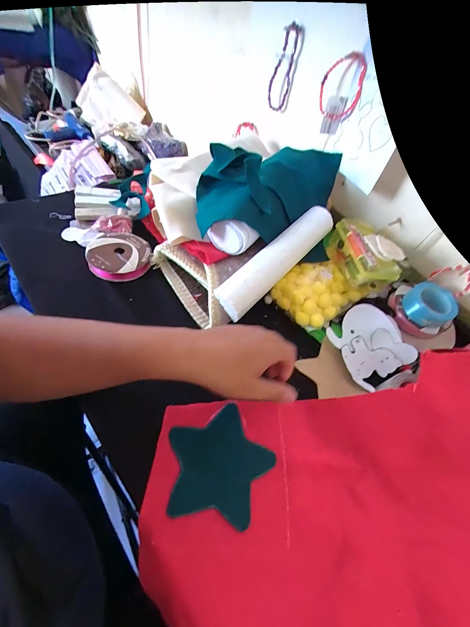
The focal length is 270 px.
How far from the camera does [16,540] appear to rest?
242mm

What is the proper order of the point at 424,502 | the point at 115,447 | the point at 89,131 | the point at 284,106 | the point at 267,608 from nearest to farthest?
the point at 267,608, the point at 424,502, the point at 115,447, the point at 284,106, the point at 89,131

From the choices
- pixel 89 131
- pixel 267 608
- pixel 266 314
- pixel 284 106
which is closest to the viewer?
pixel 267 608

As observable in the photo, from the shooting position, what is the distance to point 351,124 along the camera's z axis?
1.537 feet

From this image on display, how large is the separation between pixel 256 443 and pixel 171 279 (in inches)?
10.72

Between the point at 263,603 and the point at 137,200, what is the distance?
62.5cm

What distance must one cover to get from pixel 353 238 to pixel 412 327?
0.563 ft

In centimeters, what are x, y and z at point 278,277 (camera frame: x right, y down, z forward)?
(6.7, -5.5, 40.7)

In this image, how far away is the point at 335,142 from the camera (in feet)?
1.65

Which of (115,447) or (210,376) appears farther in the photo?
(115,447)

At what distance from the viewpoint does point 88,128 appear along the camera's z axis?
99.3 cm

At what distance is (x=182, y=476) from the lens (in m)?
0.28

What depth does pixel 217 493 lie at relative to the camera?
0.28m

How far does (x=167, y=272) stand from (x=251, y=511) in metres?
0.34

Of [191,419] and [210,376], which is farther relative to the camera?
[191,419]

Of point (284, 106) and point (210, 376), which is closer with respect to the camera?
point (210, 376)

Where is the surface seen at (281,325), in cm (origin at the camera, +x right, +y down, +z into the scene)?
(7.2, 1.9, 41.6)

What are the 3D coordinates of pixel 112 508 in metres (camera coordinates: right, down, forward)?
(-0.203, 0.321, 0.440)

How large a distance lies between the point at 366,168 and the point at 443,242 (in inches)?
7.00

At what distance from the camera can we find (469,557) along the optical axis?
0.27 meters

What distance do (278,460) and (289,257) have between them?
27.7 cm

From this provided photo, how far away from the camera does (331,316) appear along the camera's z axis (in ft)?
1.38

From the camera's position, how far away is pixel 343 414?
326 millimetres
